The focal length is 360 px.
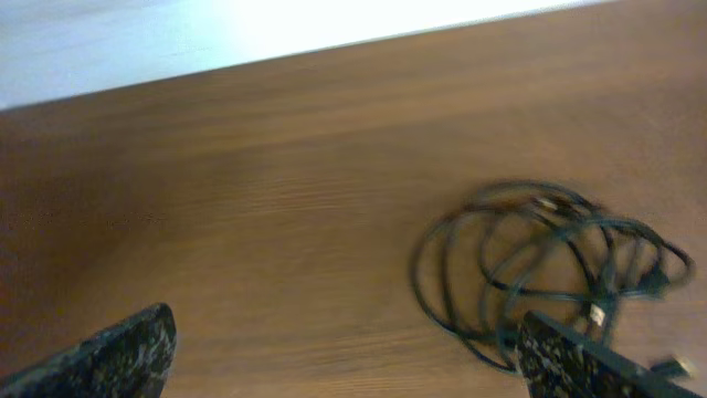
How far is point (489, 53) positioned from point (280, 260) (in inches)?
14.72

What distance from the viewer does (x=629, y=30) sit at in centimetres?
44.6

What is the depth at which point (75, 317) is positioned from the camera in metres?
0.42

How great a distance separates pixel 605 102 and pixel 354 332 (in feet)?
1.26

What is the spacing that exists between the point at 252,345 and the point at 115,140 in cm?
37.1

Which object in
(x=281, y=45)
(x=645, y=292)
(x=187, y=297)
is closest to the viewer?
(x=645, y=292)

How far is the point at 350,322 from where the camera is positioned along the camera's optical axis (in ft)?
1.19

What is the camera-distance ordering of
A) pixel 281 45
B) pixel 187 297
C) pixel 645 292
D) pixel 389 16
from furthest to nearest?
1. pixel 281 45
2. pixel 389 16
3. pixel 187 297
4. pixel 645 292

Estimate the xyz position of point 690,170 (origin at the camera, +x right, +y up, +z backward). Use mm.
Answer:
(347, 30, -366)

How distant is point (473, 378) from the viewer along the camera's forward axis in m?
0.33

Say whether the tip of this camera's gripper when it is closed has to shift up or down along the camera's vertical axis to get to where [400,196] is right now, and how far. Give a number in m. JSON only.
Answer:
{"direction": "up", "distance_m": 0.038}

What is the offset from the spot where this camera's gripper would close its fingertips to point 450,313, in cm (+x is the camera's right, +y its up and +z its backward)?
(9.5, -7.7, -25.4)

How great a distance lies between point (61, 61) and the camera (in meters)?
0.50

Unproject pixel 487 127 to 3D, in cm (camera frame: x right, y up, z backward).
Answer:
(15.8, 8.6, -42.5)

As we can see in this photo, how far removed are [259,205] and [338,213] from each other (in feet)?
0.33

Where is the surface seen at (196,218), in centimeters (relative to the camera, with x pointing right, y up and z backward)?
(-19.6, -2.2, -44.3)

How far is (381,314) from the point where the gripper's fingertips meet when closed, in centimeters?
27.9

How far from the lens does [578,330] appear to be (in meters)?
0.33

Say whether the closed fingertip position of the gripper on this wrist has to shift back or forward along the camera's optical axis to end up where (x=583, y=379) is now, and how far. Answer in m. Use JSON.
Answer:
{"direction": "back", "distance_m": 0.023}

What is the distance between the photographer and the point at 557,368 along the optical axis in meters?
0.08

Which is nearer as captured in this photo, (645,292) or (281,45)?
(645,292)

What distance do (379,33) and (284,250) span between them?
0.33 metres

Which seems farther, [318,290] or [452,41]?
[452,41]

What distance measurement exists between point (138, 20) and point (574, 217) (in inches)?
22.34

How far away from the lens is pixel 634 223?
1.150 feet

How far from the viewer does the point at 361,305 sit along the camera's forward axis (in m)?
0.37

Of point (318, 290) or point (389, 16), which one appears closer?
point (318, 290)
